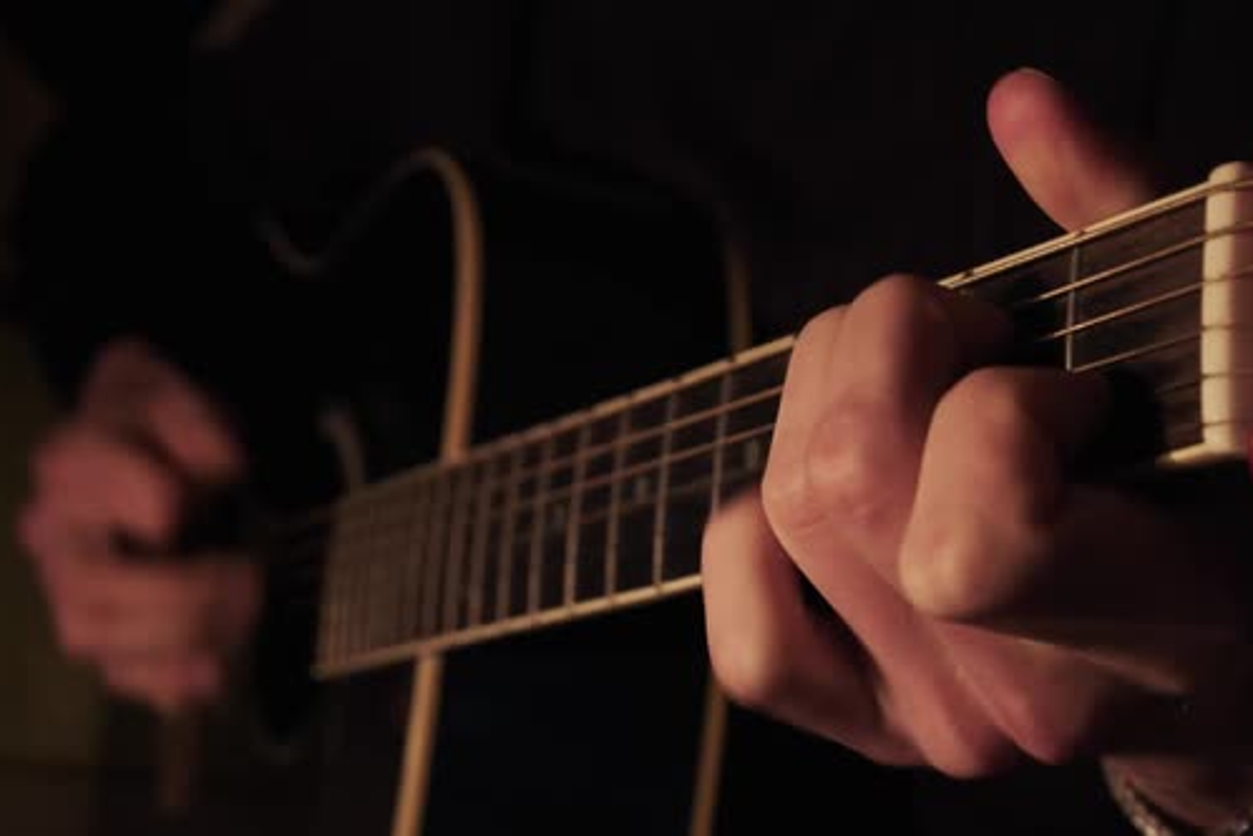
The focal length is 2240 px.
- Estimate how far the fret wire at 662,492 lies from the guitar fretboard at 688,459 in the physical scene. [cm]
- A string stretched from the guitar fretboard at 688,459 to the fret wire at 662,492 would measure 1.4 centimeters.
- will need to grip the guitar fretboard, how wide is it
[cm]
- The span of the guitar fretboard from edge to edge is 4.9 centimeters.
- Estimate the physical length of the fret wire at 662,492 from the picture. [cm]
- The physical length of the fret wire at 662,492 comes to roughly 4.7 centimeters.
